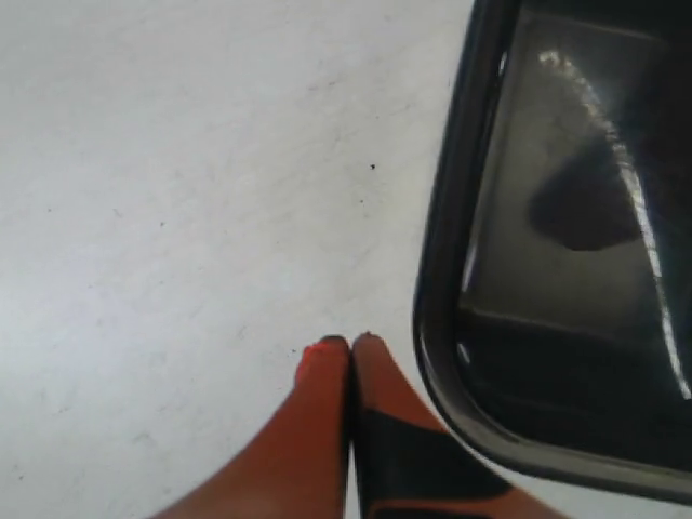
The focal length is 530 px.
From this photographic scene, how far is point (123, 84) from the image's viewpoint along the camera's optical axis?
0.654ft

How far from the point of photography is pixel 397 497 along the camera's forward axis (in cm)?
6.2

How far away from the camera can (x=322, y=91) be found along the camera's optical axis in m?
0.20

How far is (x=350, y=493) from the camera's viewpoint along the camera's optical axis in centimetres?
22.8

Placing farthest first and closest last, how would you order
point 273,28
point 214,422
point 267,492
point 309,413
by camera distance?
point 214,422 > point 273,28 > point 309,413 > point 267,492

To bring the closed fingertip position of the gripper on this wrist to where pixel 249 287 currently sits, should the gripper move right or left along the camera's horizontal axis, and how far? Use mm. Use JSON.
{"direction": "left", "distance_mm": 40}

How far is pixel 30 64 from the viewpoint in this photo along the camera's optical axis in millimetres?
198

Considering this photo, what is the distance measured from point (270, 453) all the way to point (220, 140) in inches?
5.93

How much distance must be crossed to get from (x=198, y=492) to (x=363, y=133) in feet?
0.52

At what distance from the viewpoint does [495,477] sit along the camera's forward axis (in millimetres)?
67

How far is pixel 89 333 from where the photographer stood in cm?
21.5

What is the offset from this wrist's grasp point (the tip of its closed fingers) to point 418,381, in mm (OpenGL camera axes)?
(29, -28, -100)

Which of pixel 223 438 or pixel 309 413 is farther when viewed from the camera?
pixel 223 438

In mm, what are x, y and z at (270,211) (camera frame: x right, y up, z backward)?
(-29, 9, -208)

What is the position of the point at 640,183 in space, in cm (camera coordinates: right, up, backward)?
(11.3, 2.0, -20.6)

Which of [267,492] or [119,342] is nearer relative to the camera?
[267,492]

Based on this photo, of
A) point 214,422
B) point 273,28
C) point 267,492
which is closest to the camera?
point 267,492

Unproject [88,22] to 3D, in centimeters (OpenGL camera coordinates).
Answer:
(-9.3, 7.8, -19.6)

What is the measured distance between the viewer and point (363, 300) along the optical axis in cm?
21.4

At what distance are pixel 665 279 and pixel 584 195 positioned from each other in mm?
48

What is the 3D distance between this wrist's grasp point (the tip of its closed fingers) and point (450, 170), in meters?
0.06

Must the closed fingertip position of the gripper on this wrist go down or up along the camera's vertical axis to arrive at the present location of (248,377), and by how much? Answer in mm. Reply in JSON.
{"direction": "down", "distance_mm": 27}

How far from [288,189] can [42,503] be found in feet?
0.56

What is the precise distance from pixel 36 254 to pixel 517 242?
0.19 m

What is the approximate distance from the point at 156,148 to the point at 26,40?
59mm

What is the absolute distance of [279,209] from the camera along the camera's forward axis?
8.18 inches
